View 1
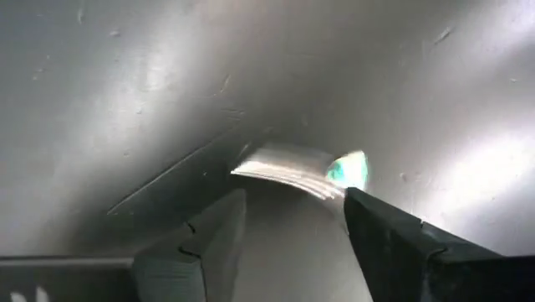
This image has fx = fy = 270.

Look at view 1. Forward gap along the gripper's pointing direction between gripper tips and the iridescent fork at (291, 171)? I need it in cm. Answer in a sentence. The remaining forward travel before the fingers are even with the iridescent fork at (291, 171) is 1.3 cm.
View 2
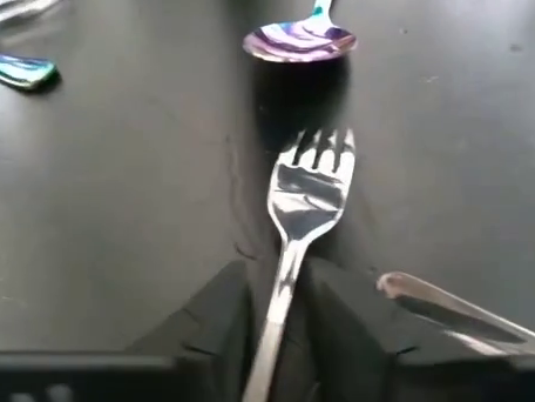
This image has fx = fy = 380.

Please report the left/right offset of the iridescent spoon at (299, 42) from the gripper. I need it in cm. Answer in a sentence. The arm's lateral step to align the jaws with the iridescent spoon at (299, 42) is 0.8 cm to the right.
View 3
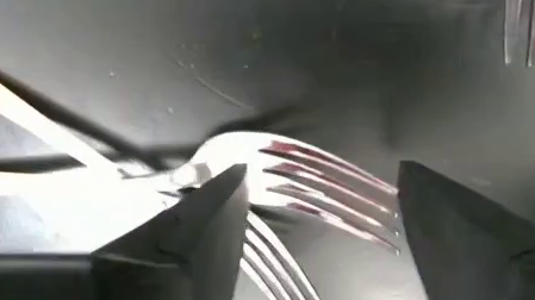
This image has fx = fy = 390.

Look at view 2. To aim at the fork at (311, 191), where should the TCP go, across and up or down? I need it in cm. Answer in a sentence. For a straight-on approach to the fork at (311, 191), shift the end effector 0.7 cm to the right and 2.6 cm up.
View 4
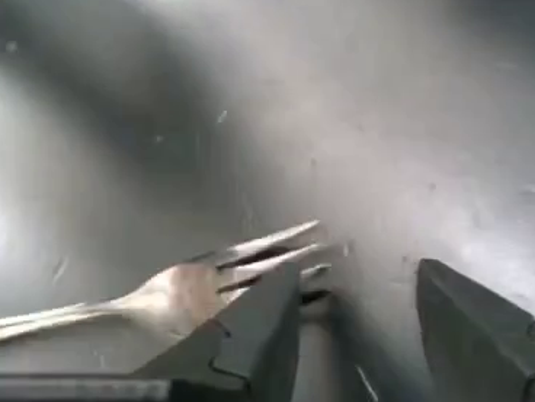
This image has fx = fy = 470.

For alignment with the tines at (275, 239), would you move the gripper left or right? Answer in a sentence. The tines at (275, 239) lie to the gripper's left.
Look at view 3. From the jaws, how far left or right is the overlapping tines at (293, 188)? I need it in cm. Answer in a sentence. Centering the tool tip on the overlapping tines at (293, 188) calls for a sideways translation of 0.8 cm to the left.
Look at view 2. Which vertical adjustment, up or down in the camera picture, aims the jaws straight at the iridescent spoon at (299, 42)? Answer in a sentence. In my own camera frame, to point at the iridescent spoon at (299, 42) I have to go up.
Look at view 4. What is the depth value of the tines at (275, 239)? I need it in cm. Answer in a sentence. The distance from the camera to the tines at (275, 239) is 13.3 cm.
